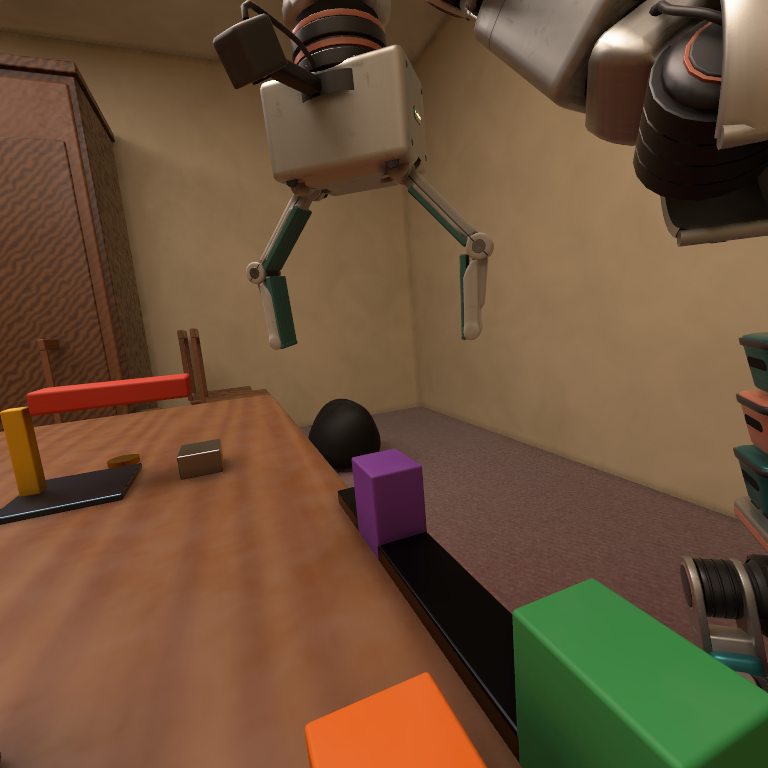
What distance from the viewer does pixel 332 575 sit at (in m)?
0.283

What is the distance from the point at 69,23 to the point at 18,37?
383 mm

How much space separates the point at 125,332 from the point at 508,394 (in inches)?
99.61

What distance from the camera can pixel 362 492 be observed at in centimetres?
31.0

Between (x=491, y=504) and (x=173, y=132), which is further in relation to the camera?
(x=173, y=132)

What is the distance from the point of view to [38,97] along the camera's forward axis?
2.139 metres

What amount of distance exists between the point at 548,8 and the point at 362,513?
1.568 feet

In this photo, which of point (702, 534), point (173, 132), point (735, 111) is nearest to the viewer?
point (735, 111)

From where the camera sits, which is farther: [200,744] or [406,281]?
[406,281]

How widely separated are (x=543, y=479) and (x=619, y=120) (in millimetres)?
2008

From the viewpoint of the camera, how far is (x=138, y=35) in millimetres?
2828

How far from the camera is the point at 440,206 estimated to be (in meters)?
0.271

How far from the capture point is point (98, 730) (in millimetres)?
184

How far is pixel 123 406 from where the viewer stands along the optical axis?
8.004 feet

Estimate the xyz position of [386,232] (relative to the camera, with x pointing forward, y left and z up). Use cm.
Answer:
(381.3, -2.4, 142.6)

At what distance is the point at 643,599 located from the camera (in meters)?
1.221

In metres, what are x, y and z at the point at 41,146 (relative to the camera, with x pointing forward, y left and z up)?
(2.154, 1.821, 1.263)

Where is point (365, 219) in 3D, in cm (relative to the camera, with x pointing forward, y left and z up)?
(372.5, 17.0, 151.2)

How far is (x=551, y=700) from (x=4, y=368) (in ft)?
9.727

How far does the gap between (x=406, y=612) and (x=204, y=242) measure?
3588mm

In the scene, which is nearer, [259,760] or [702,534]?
[259,760]

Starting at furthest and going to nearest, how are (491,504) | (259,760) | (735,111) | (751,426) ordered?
(491,504)
(751,426)
(735,111)
(259,760)

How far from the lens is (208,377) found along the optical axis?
338.4 centimetres
